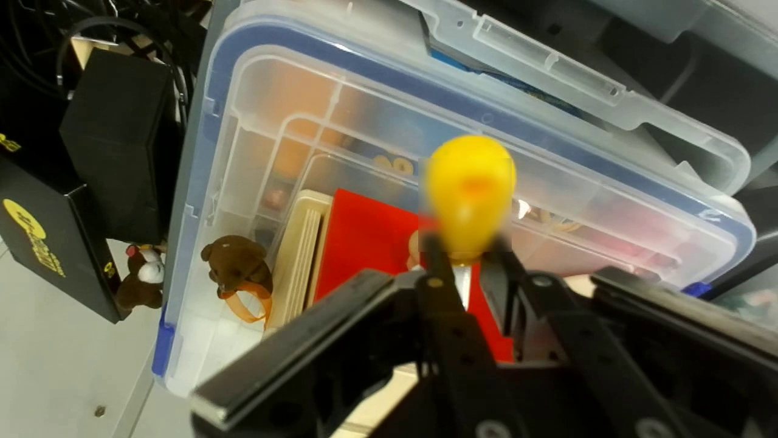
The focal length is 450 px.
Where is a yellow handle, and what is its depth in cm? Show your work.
Position in the image: (471, 169)
Edges: (433, 210), (514, 184)
Apparent span = √((514 − 433)² + (210 − 184)²) = 85 px
Actual span ≈ 3.1 cm
Distance from the camera = focal length × actual span ÷ apparent span = 450 × 3.1 ÷ 85 = 16.4 cm
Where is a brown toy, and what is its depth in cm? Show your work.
Position in the image: (138, 292)
Edges: (138, 304), (143, 248)
Apparent span = √((143 − 138)² + (304 − 248)²) = 56 px
Actual span ≈ 6.4 cm
Distance from the camera = focal length × actual span ÷ apparent span = 450 × 6.4 ÷ 56 = 51.4 cm
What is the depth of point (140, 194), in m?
0.393
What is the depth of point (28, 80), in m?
0.364
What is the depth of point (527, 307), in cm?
11.6
